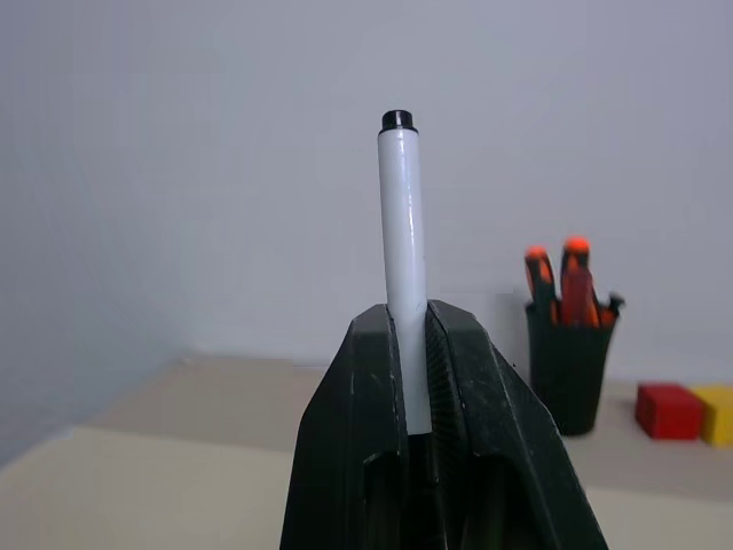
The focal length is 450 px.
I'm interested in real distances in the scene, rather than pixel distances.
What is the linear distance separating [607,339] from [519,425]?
386mm

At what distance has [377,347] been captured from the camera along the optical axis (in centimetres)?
7.5

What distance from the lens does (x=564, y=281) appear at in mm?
396

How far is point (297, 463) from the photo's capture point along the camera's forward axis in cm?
6.0

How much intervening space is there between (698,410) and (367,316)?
1.439 ft

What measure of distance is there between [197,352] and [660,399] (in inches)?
21.37

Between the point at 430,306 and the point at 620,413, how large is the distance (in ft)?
1.484

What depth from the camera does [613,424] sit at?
0.433m

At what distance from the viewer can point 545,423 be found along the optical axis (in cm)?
6.3

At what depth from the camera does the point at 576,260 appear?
1.334 feet

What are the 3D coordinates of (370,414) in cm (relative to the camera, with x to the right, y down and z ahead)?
(0.1, 1.9, 6.3)

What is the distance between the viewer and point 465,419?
0.198 feet

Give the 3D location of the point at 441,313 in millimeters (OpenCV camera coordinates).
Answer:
(14, 7, 85)

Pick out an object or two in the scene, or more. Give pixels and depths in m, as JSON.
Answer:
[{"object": "white marker", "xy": [401, 218], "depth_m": 0.094}]

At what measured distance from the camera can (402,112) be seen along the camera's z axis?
0.316ft
